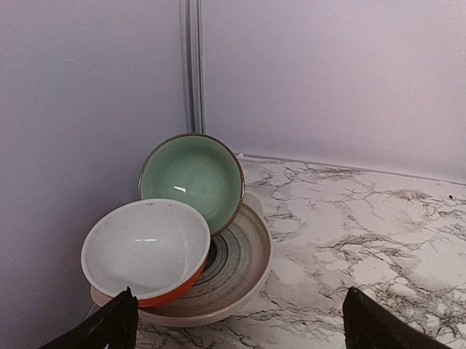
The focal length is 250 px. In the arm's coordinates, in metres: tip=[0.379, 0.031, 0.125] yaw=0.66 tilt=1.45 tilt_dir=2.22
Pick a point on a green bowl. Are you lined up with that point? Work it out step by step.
Green bowl: at (193, 170)
Going straight down, the gripper lands: below the image
Offset right in the image ≈ -0.052 m
Offset up in the image ≈ 0.200 m
Image right, in the arm's axes = (cos(yaw), sin(yaw)) = (cos(0.66), sin(0.66)) = (0.790, 0.613)
Image up, in the arm's axes = (-sin(yaw), cos(yaw)) = (-0.613, 0.790)
Move = offset right × image right + offset up × image up = -0.052 × (0.790, 0.613) + 0.200 × (-0.613, 0.790) = (-0.164, 0.126) m
Goal = tip + move = (0.379, 0.031) + (-0.164, 0.126) = (0.215, 0.157) m
Length of the move = √((-0.164)² + 0.126²) = 0.207 m
Lined up (within 0.02 m)? 0.207 ≥ 0.02, so no
